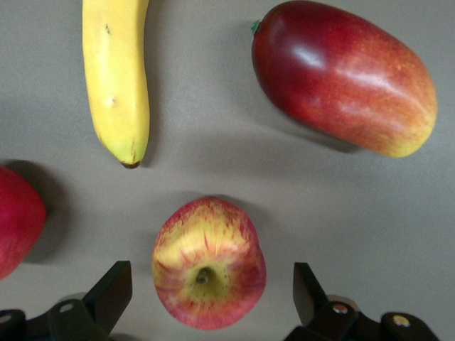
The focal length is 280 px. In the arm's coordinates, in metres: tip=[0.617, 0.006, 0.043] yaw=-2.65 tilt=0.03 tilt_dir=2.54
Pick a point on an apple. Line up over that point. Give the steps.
Apple: pixel (210, 262)
Going straight down, the gripper lands at: (212, 277)
Gap right in the image ≈ 0.000 m
Gap up in the image ≈ 0.016 m
Image right, in the arm's axes = (cos(yaw), sin(yaw)) = (cos(-2.65), sin(-2.65)) = (-0.882, -0.472)
Image up, in the arm's axes = (-sin(yaw), cos(yaw)) = (0.472, -0.882)
Move = gap right × image right + gap up × image up = 0.000 × (-0.882, -0.472) + 0.016 × (0.472, -0.882) = (0.008, -0.014) m
New position = tip + move = (0.617, 0.006) + (0.008, -0.014) = (0.625, -0.008) m
Distance to move = √(0.008² + (-0.014)²) = 0.016 m
Lined up to begin with (within 0.02 m)? 0.016 < 0.02, so yes
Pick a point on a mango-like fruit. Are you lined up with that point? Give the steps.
Mango-like fruit: pixel (346, 75)
Going straight down, the gripper lands at: (212, 277)
Gap right in the image ≈ 0.073 m
Gap up in the image ≈ 0.113 m
Image right, in the arm's axes = (cos(yaw), sin(yaw)) = (cos(-2.65), sin(-2.65)) = (-0.882, -0.472)
Image up, in the arm's axes = (-sin(yaw), cos(yaw)) = (0.472, -0.882)
Move = gap right × image right + gap up × image up = 0.073 × (-0.882, -0.472) + 0.113 × (0.472, -0.882) = (-0.011, -0.134) m
New position = tip + move = (0.617, 0.006) + (-0.011, -0.134) = (0.606, -0.128) m
Distance to move = √((-0.011)² + (-0.134)²) = 0.134 m
Lined up (within 0.02 m)? 0.134 ≥ 0.02, so no
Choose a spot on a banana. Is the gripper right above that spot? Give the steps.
Banana: pixel (115, 74)
Going straight down, the gripper lands at: (212, 277)
Gap right in the image ≈ -0.053 m
Gap up in the image ≈ 0.120 m
Image right, in the arm's axes = (cos(yaw), sin(yaw)) = (cos(-2.65), sin(-2.65)) = (-0.882, -0.472)
Image up, in the arm's axes = (-sin(yaw), cos(yaw)) = (0.472, -0.882)
Move = gap right × image right + gap up × image up = -0.053 × (-0.882, -0.472) + 0.120 × (0.472, -0.882) = (0.103, -0.081) m
New position = tip + move = (0.617, 0.006) + (0.103, -0.081) = (0.720, -0.075) m
Distance to move = √(0.103² + (-0.081)²) = 0.131 m
Lined up (within 0.02 m)? 0.131 ≥ 0.02, so no
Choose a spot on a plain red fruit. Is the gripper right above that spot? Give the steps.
Plain red fruit: pixel (18, 219)
Going straight down, the gripper lands at: (212, 277)
Gap right in the image ≈ -0.116 m
Gap up in the image ≈ 0.036 m
Image right, in the arm's axes = (cos(yaw), sin(yaw)) = (cos(-2.65), sin(-2.65)) = (-0.882, -0.472)
Image up, in the arm's axes = (-sin(yaw), cos(yaw)) = (0.472, -0.882)
Move = gap right × image right + gap up × image up = -0.116 × (-0.882, -0.472) + 0.036 × (0.472, -0.882) = (0.119, 0.023) m
New position = tip + move = (0.617, 0.006) + (0.119, 0.023) = (0.736, 0.029) m
Distance to move = √(0.119² + 0.023²) = 0.121 m
Lined up (within 0.02 m)? 0.121 ≥ 0.02, so no
